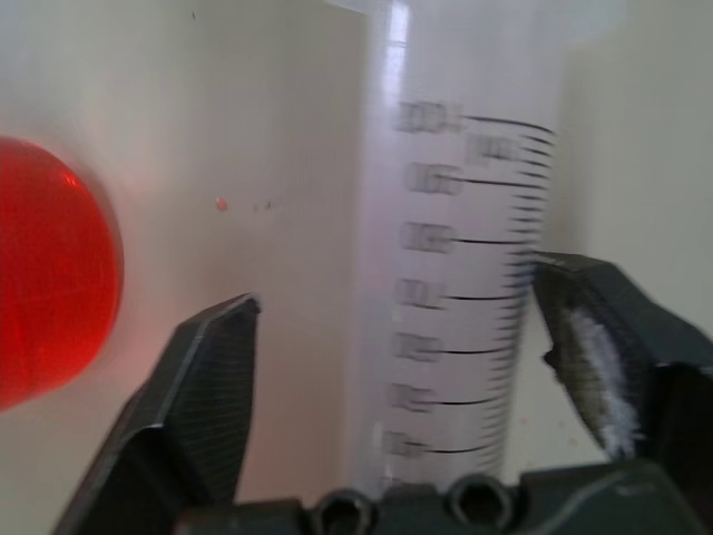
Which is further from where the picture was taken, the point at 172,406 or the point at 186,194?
the point at 186,194

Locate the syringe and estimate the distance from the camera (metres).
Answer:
(458, 280), 0.079 metres

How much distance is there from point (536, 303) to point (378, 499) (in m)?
0.056

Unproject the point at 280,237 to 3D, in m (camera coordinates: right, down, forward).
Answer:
(-0.018, -0.008, 0.115)

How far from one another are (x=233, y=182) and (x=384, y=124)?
0.057 meters

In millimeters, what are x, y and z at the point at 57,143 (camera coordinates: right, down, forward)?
(-87, -37, 129)

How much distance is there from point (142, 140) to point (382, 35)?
0.082m

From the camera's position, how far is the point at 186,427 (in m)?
0.065

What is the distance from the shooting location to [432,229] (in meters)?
0.078

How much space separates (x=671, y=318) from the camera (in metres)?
0.065

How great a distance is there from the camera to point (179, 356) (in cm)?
7.2

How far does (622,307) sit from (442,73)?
47 mm

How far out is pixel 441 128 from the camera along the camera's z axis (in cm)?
7.4

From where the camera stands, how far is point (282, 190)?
4.49 inches

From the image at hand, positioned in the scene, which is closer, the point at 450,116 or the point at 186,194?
the point at 450,116

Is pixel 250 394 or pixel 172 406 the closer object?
pixel 172 406

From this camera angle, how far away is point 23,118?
13.0 centimetres

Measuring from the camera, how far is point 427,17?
72 mm
